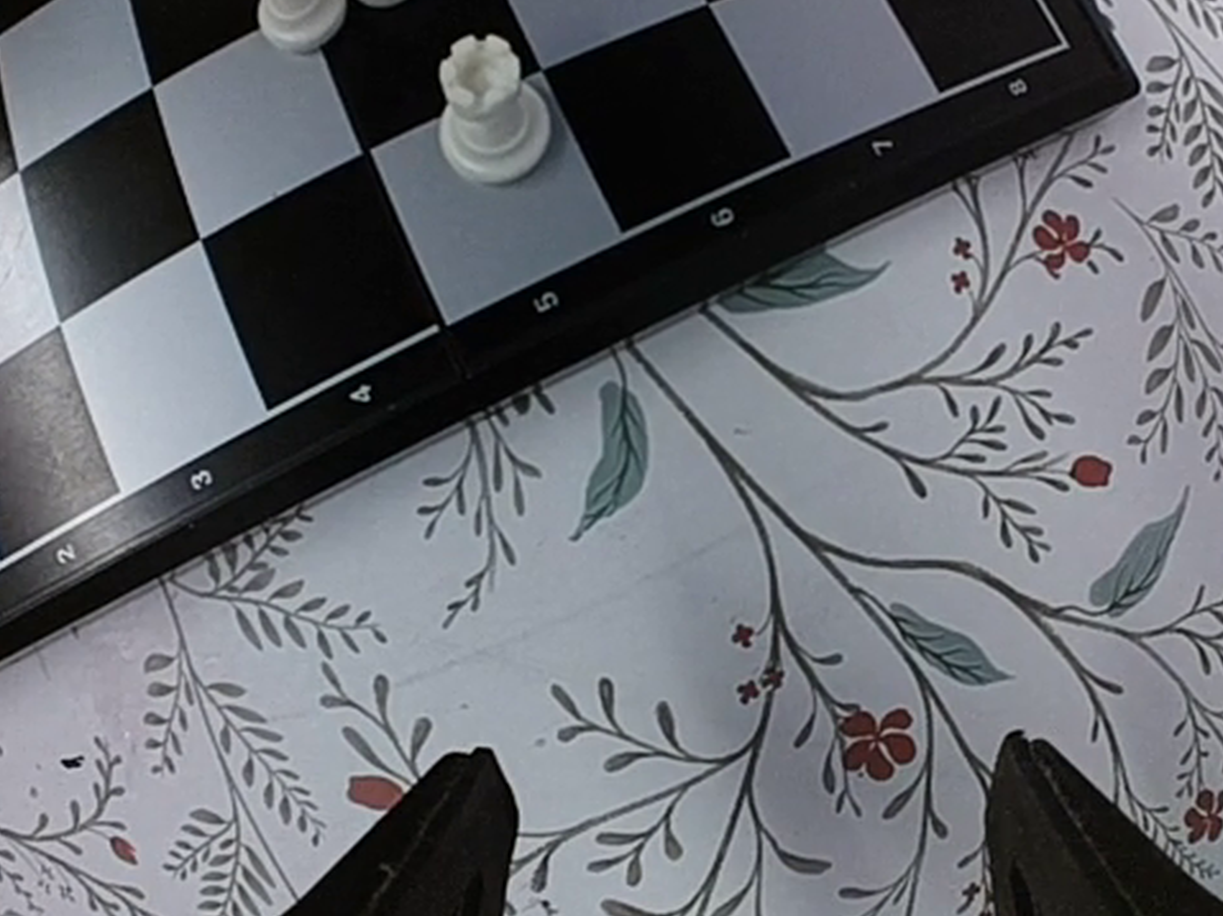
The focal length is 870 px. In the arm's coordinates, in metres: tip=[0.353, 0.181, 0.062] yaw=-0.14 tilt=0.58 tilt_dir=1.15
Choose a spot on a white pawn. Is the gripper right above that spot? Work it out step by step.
White pawn: pixel (300, 8)
Spot straight below the gripper: (687, 678)
Error right in the picture ≈ -0.065 m
Error up in the picture ≈ 0.113 m
Picture right, in the arm's axes = (cos(yaw), sin(yaw)) = (cos(-0.14), sin(-0.14)) = (0.990, -0.140)
Picture up, in the arm's axes = (-sin(yaw), cos(yaw)) = (0.140, 0.990)
Move = error right * picture right + error up * picture up = -0.065 * (0.990, -0.140) + 0.113 * (0.140, 0.990) = (-0.049, 0.121) m
New position = tip + move = (0.353, 0.181) + (-0.049, 0.121) = (0.304, 0.302) m
Distance to move = sqrt((-0.049)^2 + 0.121^2) = 0.131 m
Lined up (within 0.02 m)? 0.131 >= 0.02, so no
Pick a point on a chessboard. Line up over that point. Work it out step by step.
Chessboard: pixel (213, 282)
Spot straight below the gripper: (687, 678)
Error right in the picture ≈ -0.079 m
Error up in the picture ≈ 0.069 m
Picture right, in the arm's axes = (cos(yaw), sin(yaw)) = (cos(-0.14), sin(-0.14)) = (0.990, -0.140)
Picture up, in the arm's axes = (-sin(yaw), cos(yaw)) = (0.140, 0.990)
Move = error right * picture right + error up * picture up = -0.079 * (0.990, -0.140) + 0.069 * (0.140, 0.990) = (-0.069, 0.079) m
New position = tip + move = (0.353, 0.181) + (-0.069, 0.079) = (0.284, 0.260) m
Distance to move = sqrt((-0.069)^2 + 0.079^2) = 0.105 m
Lined up already (within 0.02 m)? 0.105 >= 0.02, so no
